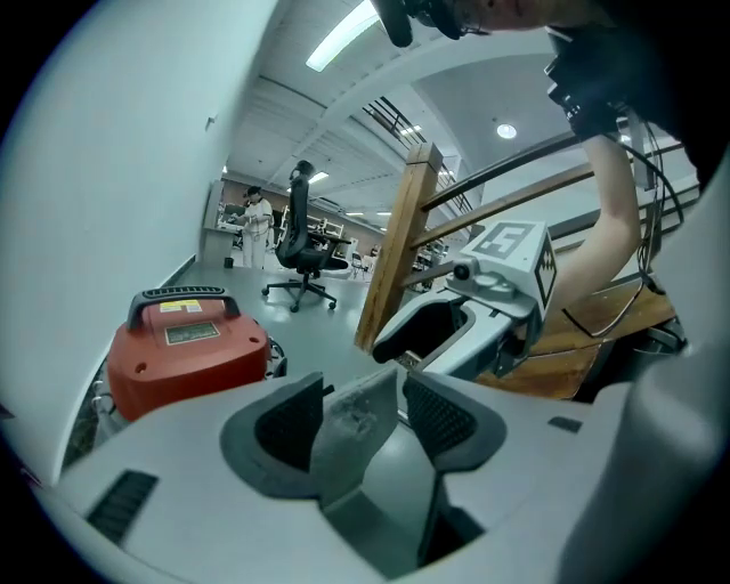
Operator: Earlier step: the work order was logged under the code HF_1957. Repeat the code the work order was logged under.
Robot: HF_1957
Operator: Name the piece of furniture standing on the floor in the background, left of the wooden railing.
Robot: It is a black office chair on wheels.
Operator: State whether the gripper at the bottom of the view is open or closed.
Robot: Partly open, around a grey piece
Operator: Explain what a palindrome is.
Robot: A palindrome is a word or phrase that reads the same forwards and backwards.
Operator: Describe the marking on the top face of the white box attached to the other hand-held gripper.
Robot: It has a square, blocky black-and-white marker pattern, like a fiducial tag.
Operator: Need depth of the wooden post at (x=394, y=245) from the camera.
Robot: The distance between the lens and the wooden post at (x=394, y=245) is 0.91 m.
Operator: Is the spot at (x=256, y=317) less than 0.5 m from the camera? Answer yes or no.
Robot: no
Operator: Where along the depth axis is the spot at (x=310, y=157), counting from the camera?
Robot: The distance between the lens and the spot at (x=310, y=157) is 3.43 m.
